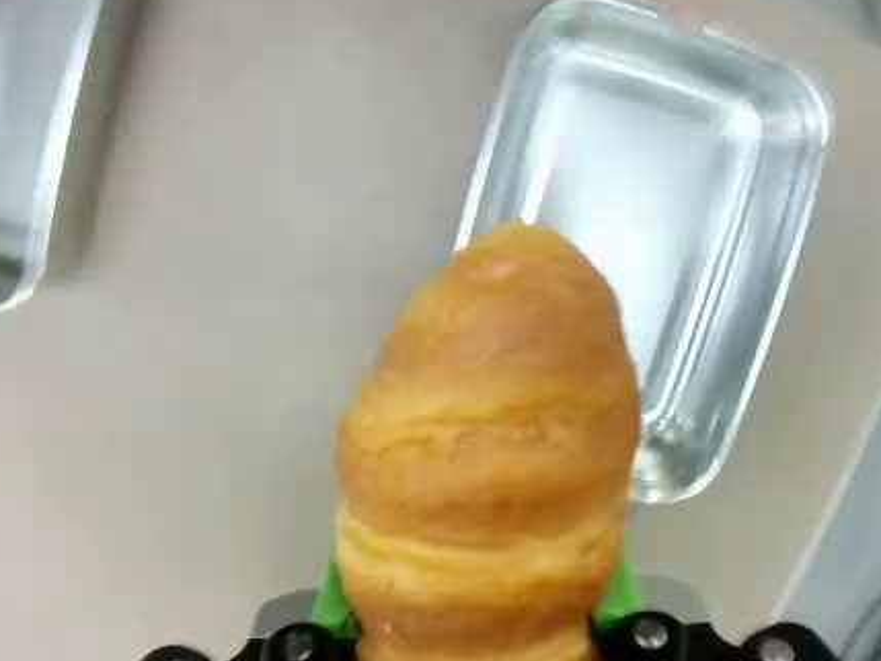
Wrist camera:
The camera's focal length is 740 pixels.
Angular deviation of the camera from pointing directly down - 14°
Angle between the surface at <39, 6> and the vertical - 87°
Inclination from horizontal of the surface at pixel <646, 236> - 0°
